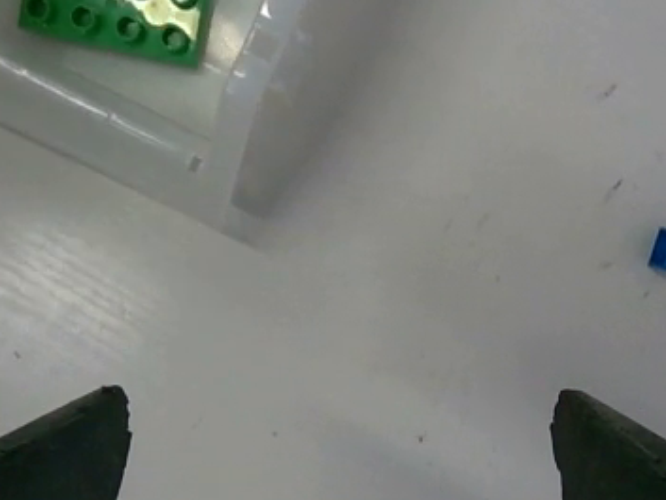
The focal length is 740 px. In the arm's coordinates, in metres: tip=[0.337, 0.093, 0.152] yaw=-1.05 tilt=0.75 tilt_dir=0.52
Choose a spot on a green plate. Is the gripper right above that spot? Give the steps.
Green plate: at (116, 0)
Going straight down, the gripper lands at: (354, 313)
Error right in the image ≈ -0.084 m
Error up in the image ≈ 0.114 m
Image right, in the arm's axes = (cos(yaw), sin(yaw)) = (cos(-1.05), sin(-1.05)) = (0.498, -0.867)
Image up, in the arm's axes = (-sin(yaw), cos(yaw)) = (0.867, 0.498)
Move = error right × image right + error up × image up = -0.084 × (0.498, -0.867) + 0.114 × (0.867, 0.498) = (0.057, 0.130) m
Goal = tip + move = (0.337, 0.093) + (0.057, 0.130) = (0.394, 0.223) m
Distance to move = √(0.057² + 0.130²) = 0.142 m
Lined up (within 0.02 m)? 0.142 ≥ 0.02, so no
